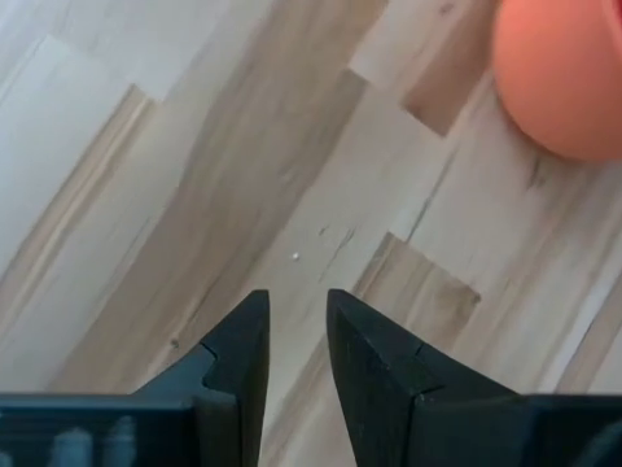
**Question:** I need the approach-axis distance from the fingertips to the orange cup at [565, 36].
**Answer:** 2.4 cm.

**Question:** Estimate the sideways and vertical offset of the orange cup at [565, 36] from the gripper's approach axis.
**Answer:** Right: 6.8 cm and up: 6.7 cm.

